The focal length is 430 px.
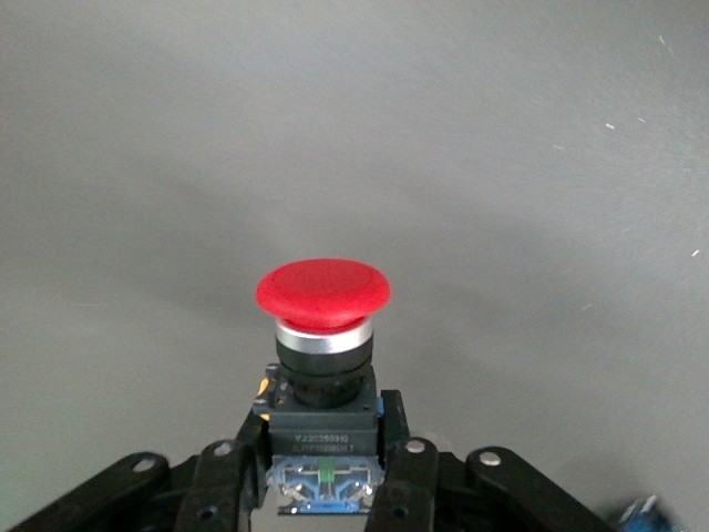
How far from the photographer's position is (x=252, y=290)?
0.830ft

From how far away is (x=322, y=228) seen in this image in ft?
0.775

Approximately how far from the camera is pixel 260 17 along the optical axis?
202 mm

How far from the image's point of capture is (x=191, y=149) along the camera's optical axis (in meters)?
0.227

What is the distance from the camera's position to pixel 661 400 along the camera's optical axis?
0.255 meters

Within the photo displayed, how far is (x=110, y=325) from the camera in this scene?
0.884ft

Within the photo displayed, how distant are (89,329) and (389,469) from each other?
0.801ft

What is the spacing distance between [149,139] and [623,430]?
326mm

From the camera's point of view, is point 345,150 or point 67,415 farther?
point 67,415

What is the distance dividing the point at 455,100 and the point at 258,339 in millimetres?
175

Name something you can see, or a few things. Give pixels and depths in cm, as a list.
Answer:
- red-capped button (324, 295): 11.9 cm

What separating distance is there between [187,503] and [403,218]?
17.2 centimetres

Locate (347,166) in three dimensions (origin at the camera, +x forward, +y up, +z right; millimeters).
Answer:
(223, 54, -6)

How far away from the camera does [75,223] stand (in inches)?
9.73

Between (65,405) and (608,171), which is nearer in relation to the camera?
(608,171)

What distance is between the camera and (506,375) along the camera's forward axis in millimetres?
258

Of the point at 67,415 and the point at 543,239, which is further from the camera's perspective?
the point at 67,415

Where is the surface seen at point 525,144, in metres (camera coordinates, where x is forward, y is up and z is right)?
(0.212, 0.063, 0.083)
